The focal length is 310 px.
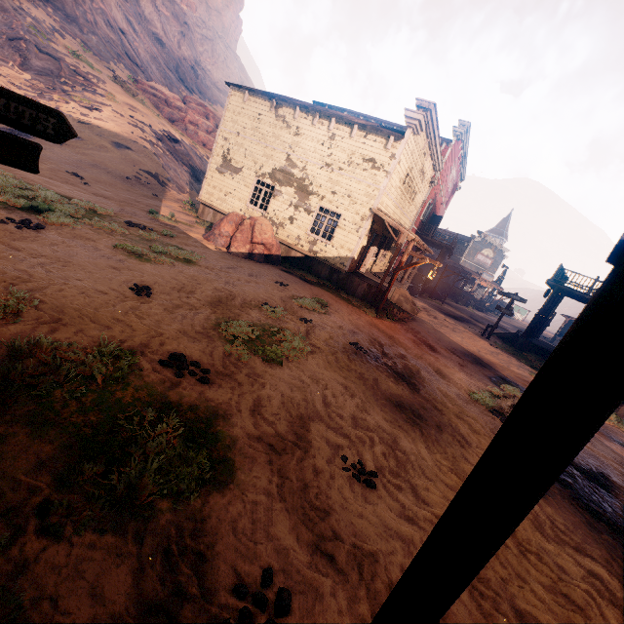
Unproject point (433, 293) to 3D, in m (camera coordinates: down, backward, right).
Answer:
(-1.80, -31.19, 12.13)

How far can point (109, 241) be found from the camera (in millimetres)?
8773

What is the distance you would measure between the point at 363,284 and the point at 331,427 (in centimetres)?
1056

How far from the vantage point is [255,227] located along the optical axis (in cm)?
1411

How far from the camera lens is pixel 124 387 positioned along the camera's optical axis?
3.85m

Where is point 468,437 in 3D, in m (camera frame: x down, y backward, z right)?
(2.59, -6.44, 3.23)

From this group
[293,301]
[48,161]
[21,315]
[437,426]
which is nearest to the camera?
[21,315]

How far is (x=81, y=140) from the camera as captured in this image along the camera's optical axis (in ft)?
64.0

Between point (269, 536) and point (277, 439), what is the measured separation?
1271 mm

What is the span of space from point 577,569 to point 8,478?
660 centimetres

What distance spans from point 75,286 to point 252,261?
8158 millimetres

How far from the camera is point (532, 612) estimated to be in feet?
11.0

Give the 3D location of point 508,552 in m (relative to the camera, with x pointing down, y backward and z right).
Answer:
(3.07, -3.99, 2.51)

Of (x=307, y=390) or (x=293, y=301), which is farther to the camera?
(x=293, y=301)

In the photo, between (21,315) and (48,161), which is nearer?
(21,315)

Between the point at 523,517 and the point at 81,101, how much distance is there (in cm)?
3377

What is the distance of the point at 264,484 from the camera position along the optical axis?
136 inches

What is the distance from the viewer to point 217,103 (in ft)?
208

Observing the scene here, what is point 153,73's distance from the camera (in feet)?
146

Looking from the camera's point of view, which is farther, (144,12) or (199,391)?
(144,12)

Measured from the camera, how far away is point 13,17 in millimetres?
25359

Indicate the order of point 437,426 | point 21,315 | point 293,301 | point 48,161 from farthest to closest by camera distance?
point 48,161
point 293,301
point 437,426
point 21,315

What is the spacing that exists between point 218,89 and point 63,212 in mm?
75692
